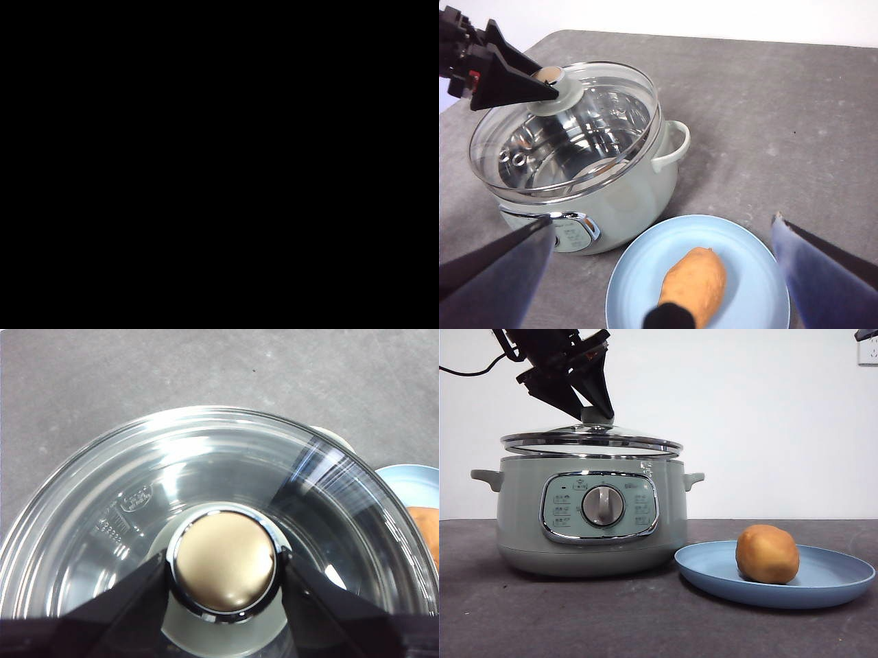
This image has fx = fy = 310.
Depth of point (799, 218) from the viewer?
a) 0.591 meters
b) 0.862 meters
c) 1.258 meters
d) 0.405 meters
d)
What's nearer the camera in this picture, point (798, 39) or the smooth golden-brown potato @ (694, 285)?
a) the smooth golden-brown potato @ (694, 285)
b) point (798, 39)
a)
Let me know the depth of point (535, 269).
a) 0.226 meters
b) 0.110 meters
b)
Looking at this photo, would you say point (671, 223) is nearer to the camera than point (493, 280)?
a) No
b) Yes
a)
Identify the one closer to the camera: point (722, 273) or point (662, 13).
a) point (662, 13)
b) point (722, 273)
b)
